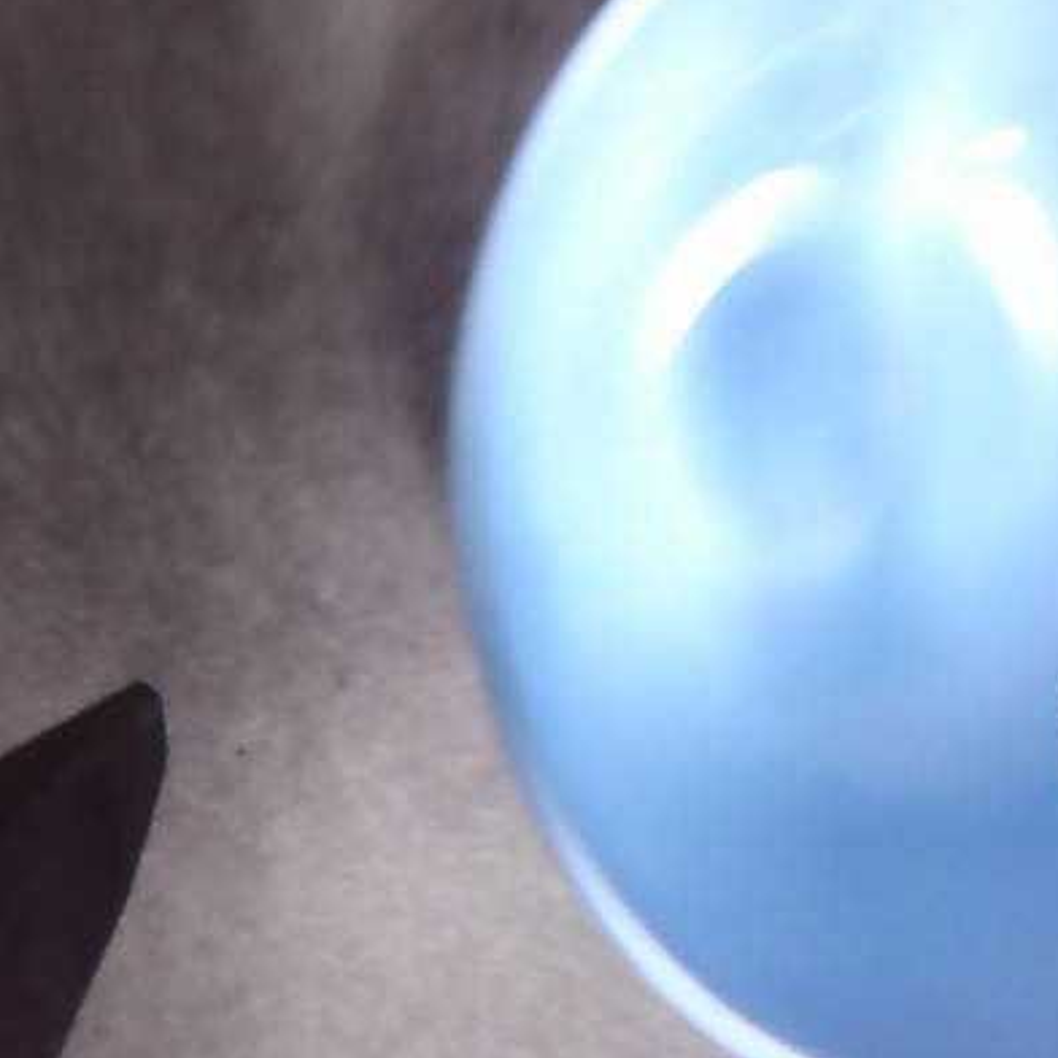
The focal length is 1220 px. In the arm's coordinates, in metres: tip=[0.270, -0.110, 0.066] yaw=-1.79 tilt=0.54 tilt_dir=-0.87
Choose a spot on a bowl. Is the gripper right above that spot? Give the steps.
Bowl: pixel (956, 443)
Spot straight below the gripper: (580, 686)
Gap right in the picture: about 0.066 m
Gap up in the picture: about 0.029 m
Picture right, in the arm's axes = (cos(yaw), sin(yaw)) = (cos(-1.79), sin(-1.79)) = (-0.217, -0.976)
Picture up, in the arm's axes = (-sin(yaw), cos(yaw)) = (0.976, -0.217)
Move = gap right * picture right + gap up * picture up = 0.066 * (-0.217, -0.976) + 0.029 * (0.976, -0.217) = (0.014, -0.071) m
Goal = tip + move = (0.270, -0.110) + (0.014, -0.071) = (0.284, -0.181) m
Distance to move = sqrt(0.014^2 + (-0.071)^2) = 0.072 m
Lined up (within 0.02 m)? 0.072 >= 0.02, so no
